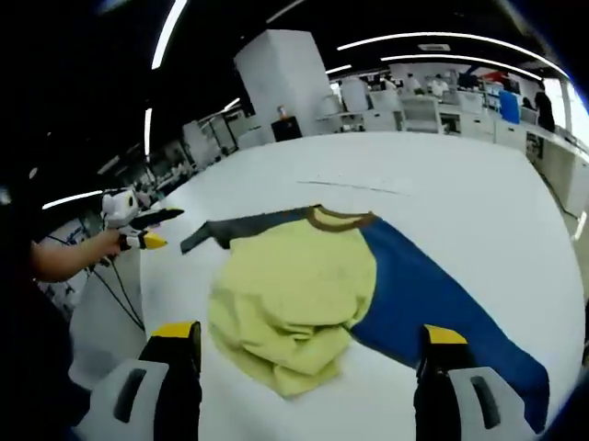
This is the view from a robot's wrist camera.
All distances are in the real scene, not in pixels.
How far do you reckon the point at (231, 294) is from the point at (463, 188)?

They're about 48.6 cm apart.

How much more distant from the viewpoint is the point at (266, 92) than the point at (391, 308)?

229.1 cm behind.

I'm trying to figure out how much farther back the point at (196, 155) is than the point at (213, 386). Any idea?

456.9 cm.

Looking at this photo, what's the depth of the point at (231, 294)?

The point at (231, 294) sits about 22.5 cm away.

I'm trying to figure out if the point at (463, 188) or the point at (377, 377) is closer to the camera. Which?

Closer: the point at (377, 377)

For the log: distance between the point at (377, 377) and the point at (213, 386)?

Best guess: 19.9 cm.

